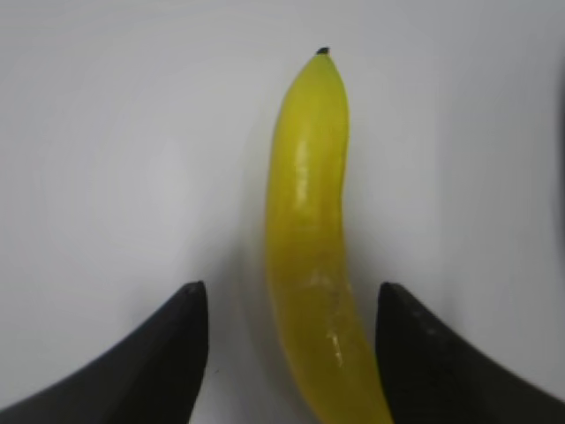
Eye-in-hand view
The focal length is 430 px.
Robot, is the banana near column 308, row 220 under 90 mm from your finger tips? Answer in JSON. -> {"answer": true}
